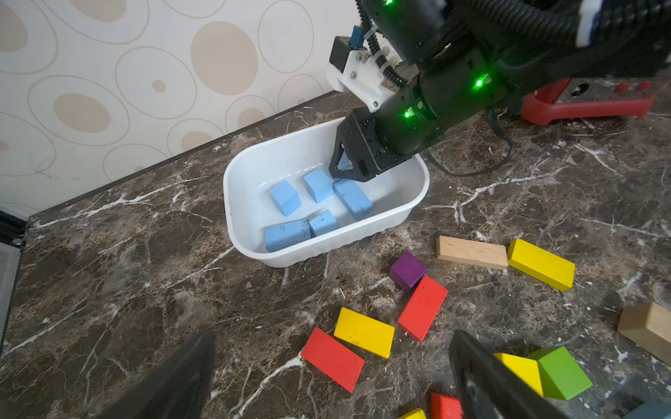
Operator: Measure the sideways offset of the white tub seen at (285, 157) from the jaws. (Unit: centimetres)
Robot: About 7.0 cm to the left.
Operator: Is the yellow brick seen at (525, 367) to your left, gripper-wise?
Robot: No
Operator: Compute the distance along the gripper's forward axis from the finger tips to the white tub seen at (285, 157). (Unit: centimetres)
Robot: The white tub seen at (285, 157) is 27.8 cm ahead.
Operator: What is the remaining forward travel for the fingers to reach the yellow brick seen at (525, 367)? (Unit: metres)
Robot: 0.064 m forward.
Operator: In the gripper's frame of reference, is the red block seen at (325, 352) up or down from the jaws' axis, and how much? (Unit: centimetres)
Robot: The up/down offset of the red block seen at (325, 352) from the tool axis, in the gripper's frame, is 14.4 cm down.
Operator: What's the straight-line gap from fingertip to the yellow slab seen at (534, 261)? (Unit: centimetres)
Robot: That's about 28.9 cm.
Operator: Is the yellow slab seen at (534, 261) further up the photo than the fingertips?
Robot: Yes.
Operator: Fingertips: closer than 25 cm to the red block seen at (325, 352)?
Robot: Yes
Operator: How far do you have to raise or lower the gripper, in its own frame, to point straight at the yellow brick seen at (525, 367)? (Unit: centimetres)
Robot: For the arm to point straight at the yellow brick seen at (525, 367), its up/down shift in the gripper's frame is 12.6 cm down.
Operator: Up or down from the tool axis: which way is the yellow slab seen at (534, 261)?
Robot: For pointing at the yellow slab seen at (534, 261), the required vertical shift in the gripper's own frame is down.
